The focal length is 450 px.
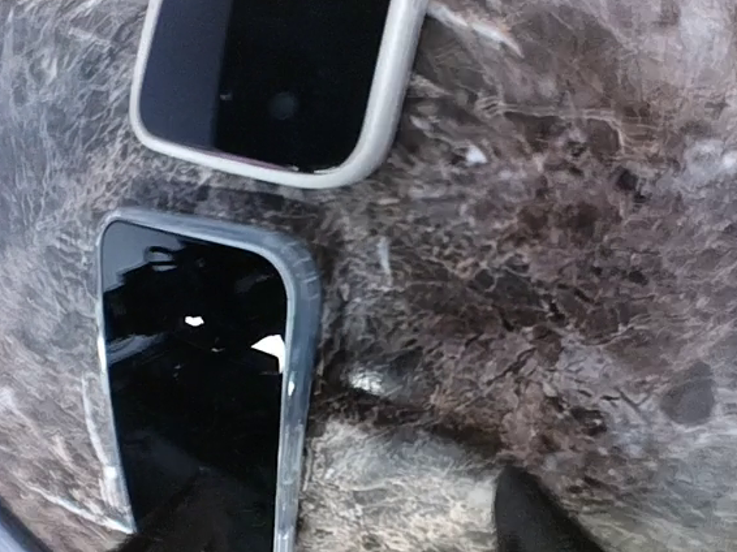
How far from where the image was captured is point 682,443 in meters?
0.089

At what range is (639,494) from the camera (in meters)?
0.094

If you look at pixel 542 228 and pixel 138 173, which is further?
pixel 138 173

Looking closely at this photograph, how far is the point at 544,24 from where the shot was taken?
8.3cm

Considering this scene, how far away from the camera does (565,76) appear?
0.084 m

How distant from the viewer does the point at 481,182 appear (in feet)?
0.311

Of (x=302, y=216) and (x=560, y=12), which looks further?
(x=302, y=216)

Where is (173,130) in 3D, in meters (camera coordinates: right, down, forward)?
(-0.051, -0.038, 0.105)

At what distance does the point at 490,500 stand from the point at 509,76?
0.349 ft

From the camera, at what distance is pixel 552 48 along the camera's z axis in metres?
0.084

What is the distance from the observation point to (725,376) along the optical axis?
0.083m

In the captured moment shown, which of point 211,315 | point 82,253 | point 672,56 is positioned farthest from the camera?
point 82,253

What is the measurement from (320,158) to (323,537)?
0.381ft

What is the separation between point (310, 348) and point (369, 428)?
29 mm

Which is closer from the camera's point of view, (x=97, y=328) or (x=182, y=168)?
(x=182, y=168)

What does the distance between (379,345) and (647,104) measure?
8.5cm

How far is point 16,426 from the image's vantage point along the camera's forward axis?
0.631 ft

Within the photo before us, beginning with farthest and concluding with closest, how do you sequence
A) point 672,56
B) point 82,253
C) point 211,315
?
point 82,253 → point 211,315 → point 672,56

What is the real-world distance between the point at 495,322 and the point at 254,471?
3.07 inches

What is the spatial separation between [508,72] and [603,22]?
1.02 inches

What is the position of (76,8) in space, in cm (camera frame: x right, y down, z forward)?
(-11.2, -10.3, 12.4)

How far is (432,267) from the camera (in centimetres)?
10.2

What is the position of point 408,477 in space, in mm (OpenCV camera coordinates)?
(11, 55, 114)
